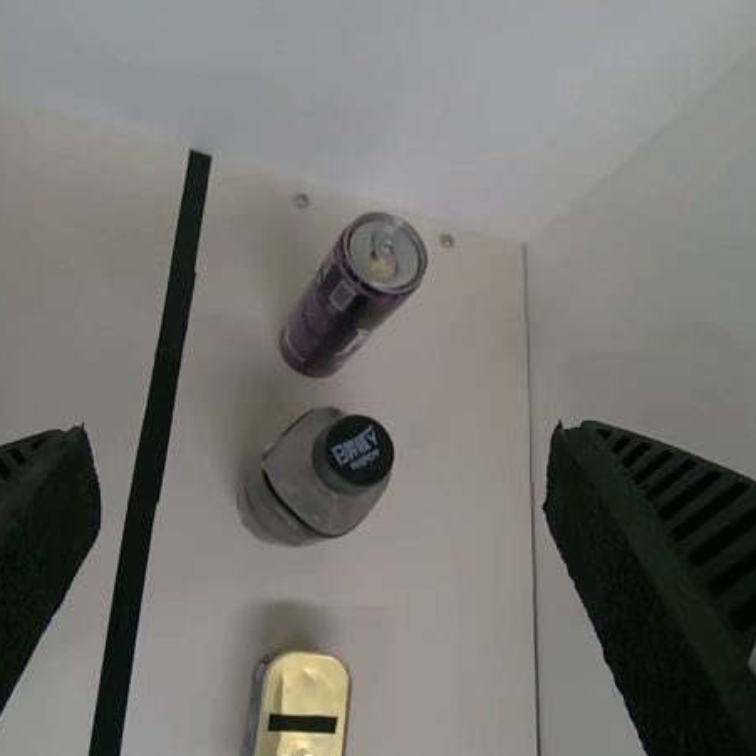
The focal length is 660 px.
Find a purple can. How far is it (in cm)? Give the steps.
Position in the image: (378, 260)
Edges: (320, 267), (379, 324)
Size in the image = √((379 - 320)² + (324 - 267)²) = 82 px
Physical size ≈ 5.1 cm
Depth = focal length × physical size / size in the image = 660 × 5.1 / 82 = 41.0 cm
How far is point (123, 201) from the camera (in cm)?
50.6
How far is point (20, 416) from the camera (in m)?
0.433
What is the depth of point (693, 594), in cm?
7.3
